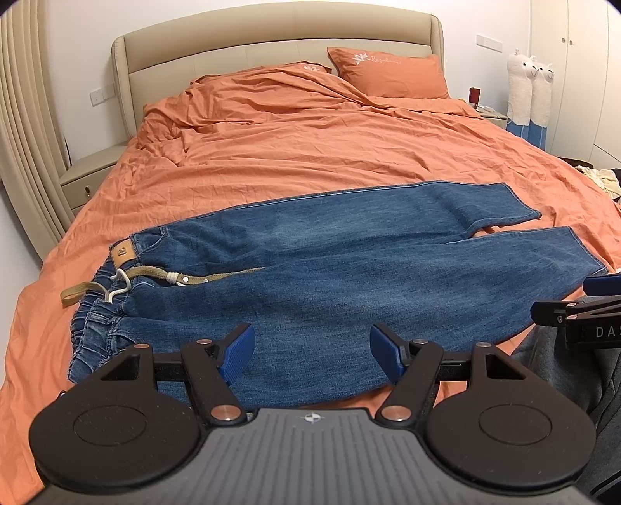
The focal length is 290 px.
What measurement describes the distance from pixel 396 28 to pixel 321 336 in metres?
1.796

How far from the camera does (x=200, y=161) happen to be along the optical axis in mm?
769

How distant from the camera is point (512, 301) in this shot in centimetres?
35.1

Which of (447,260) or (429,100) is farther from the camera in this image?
(429,100)

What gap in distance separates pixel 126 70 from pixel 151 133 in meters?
0.528

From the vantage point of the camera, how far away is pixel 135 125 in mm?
1209

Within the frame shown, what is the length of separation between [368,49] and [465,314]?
1584 millimetres

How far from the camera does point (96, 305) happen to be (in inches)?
12.59

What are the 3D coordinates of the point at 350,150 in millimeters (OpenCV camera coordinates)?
(109, -302, 768)

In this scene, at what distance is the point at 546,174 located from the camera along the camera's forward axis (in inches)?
27.35

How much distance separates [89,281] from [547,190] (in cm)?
109.7

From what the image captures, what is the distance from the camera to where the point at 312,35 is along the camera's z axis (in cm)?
121.7

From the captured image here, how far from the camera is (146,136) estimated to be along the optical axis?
3.366ft

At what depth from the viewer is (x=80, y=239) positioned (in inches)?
19.05

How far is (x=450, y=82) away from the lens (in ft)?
5.114

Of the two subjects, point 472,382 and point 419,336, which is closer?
point 472,382

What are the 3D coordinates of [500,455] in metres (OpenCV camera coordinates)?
(0.038, 0.040, 0.039)

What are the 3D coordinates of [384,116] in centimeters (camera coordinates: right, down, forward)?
(26.9, -52.8, 96.6)

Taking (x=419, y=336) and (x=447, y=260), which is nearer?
(x=419, y=336)

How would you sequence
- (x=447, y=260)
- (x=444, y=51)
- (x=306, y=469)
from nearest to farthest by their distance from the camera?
(x=306, y=469), (x=447, y=260), (x=444, y=51)

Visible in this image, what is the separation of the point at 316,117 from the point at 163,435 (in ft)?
3.616

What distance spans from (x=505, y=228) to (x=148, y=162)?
39.78 inches

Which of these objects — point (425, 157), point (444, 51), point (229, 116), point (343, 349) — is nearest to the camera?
point (343, 349)
